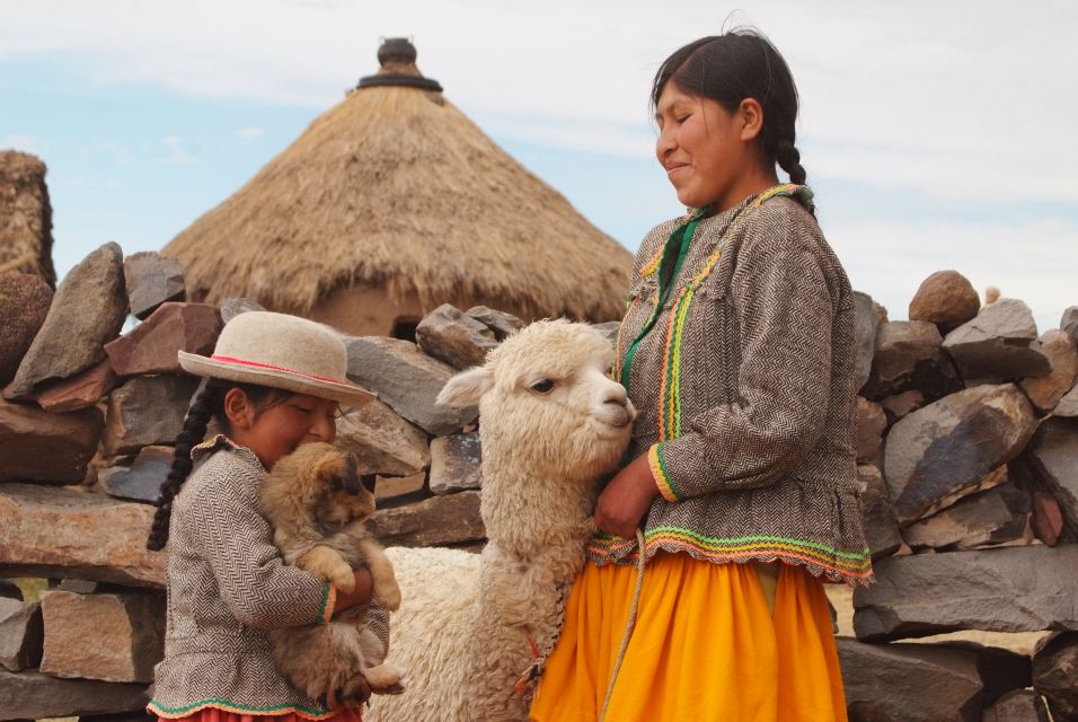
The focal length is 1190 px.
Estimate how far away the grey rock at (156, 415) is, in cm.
413.3
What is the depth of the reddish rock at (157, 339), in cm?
403.5
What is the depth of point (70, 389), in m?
4.113
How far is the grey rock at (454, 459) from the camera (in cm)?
419.5
